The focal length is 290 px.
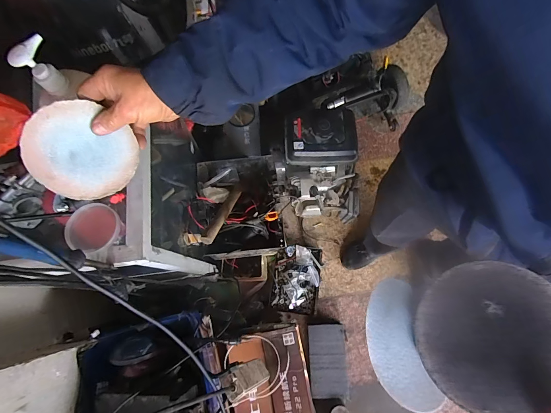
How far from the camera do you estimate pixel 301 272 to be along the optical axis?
3.892 feet

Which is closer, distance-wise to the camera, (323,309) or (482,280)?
(482,280)

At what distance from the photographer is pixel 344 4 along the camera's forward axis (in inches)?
10.17

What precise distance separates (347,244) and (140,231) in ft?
3.114

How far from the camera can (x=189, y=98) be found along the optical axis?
13.64 inches

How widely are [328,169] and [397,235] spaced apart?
0.360 m

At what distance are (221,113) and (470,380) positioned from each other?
1.176 ft

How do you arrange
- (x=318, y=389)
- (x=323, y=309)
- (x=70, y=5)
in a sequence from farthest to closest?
(x=323, y=309)
(x=318, y=389)
(x=70, y=5)

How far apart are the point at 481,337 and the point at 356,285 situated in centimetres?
101.0

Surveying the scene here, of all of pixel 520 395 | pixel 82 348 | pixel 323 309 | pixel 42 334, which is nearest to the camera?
pixel 520 395

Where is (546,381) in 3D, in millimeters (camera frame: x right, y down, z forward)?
(203, 131, 221)

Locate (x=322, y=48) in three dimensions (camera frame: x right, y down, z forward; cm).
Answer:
(5.2, -17.6, 32.8)

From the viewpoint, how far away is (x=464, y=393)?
230 mm

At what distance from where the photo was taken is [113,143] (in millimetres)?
369

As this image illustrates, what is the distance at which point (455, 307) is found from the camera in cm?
24.6

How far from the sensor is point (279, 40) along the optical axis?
312mm

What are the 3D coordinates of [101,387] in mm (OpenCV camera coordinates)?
(-366, 382, 622)

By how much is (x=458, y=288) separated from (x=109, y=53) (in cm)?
57.0

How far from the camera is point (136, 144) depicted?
1.246ft

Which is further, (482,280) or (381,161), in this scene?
(381,161)

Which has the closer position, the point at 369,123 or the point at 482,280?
the point at 482,280

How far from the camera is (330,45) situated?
311mm

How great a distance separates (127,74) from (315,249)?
101.8 cm
